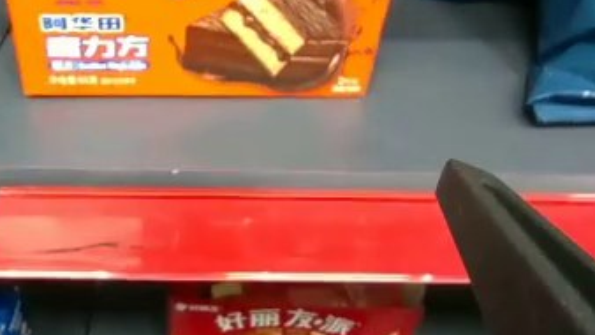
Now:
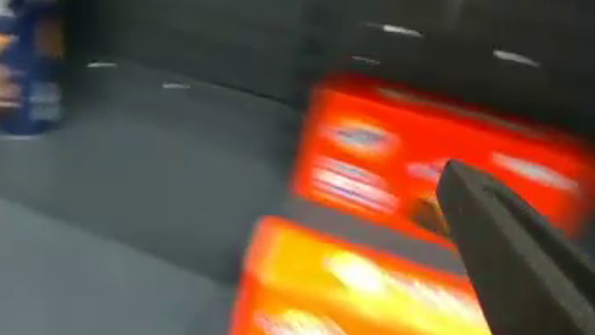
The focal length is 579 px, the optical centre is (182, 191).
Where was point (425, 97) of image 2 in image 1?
out of view
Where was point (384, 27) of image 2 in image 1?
out of view
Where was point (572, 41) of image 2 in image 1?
out of view
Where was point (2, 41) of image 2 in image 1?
out of view
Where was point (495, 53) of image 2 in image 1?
out of view
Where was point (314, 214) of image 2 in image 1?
out of view
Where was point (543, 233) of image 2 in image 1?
on the gripper
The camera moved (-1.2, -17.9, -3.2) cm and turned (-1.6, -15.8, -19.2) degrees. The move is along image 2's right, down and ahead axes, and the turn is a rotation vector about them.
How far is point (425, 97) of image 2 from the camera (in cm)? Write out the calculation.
Match in image 1: out of view, so can't triangulate
Depth by eye ≈ 41.5 cm
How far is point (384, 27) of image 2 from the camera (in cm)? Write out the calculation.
Match in image 1: out of view, so can't triangulate
Depth by eye ≈ 40.9 cm
